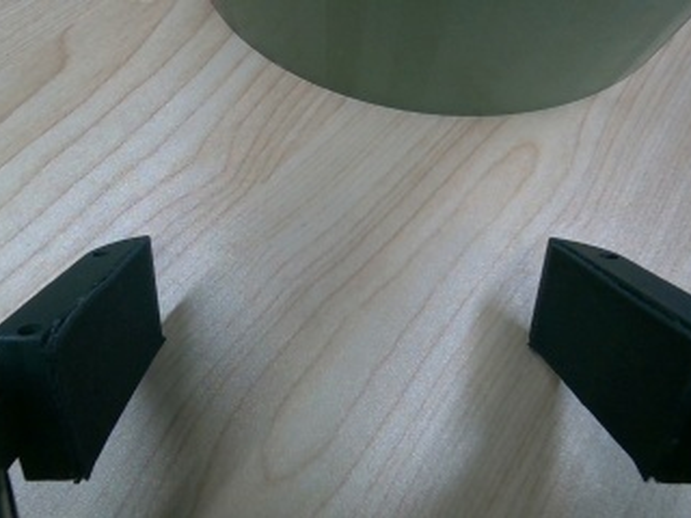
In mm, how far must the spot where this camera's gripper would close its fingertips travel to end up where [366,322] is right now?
15

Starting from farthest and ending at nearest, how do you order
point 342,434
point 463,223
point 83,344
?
point 463,223
point 342,434
point 83,344

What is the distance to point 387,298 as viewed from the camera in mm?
106

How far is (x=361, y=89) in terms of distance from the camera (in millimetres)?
128

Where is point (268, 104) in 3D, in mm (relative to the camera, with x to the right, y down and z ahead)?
(-21, -43, 129)

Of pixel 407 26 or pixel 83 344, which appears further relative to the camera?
pixel 407 26

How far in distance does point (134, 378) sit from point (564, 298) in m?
0.076

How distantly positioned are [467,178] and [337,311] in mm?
50

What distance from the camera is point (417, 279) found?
10.9cm

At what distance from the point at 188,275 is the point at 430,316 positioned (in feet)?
0.182

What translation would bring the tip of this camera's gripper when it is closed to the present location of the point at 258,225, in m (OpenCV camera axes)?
(-0.022, -0.010, 0.000)

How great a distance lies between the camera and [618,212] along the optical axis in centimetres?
12.1

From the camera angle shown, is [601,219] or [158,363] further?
[601,219]

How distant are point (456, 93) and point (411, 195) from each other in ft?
0.097

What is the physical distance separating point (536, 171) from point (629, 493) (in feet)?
0.245

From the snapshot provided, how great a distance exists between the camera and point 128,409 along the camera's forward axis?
9.2cm

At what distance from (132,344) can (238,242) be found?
0.039m

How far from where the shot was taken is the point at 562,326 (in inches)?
3.37

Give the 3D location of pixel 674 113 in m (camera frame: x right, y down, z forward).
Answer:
(0.092, -0.041, 0.138)

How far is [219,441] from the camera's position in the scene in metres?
0.090

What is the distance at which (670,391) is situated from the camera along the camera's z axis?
65 mm

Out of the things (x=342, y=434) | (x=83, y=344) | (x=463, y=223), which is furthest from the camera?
(x=463, y=223)

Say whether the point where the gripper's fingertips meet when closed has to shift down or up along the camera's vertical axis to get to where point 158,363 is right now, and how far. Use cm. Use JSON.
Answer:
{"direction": "down", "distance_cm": 2.0}

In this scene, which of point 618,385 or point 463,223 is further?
point 463,223

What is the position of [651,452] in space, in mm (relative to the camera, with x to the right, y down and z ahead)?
(43, 27, 69)

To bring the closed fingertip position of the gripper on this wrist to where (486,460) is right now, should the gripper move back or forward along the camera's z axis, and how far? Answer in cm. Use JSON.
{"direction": "back", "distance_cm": 1.9}

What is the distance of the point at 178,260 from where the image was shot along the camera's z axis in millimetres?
107
